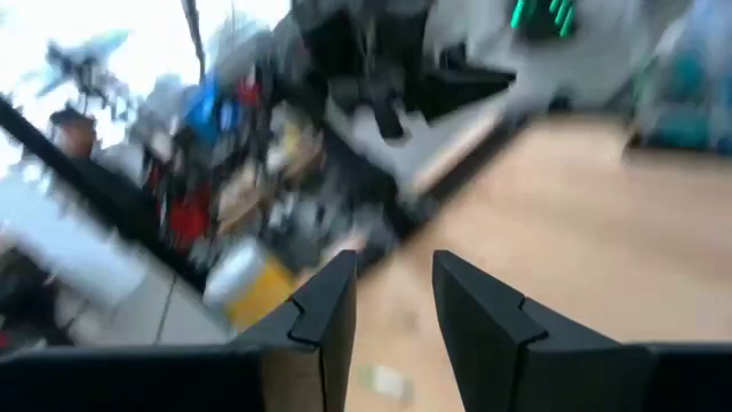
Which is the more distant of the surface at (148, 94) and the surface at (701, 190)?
Probably the surface at (148, 94).
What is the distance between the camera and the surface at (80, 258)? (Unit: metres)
Its depth is about 4.80 meters.
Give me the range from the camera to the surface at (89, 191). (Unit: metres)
Roughly 0.56 meters from the viewpoint.
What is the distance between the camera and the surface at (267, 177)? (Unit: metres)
Close to 2.10 meters.
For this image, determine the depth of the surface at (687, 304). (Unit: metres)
Somewhere near 0.36 meters.
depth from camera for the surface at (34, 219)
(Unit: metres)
Approximately 4.56 meters.
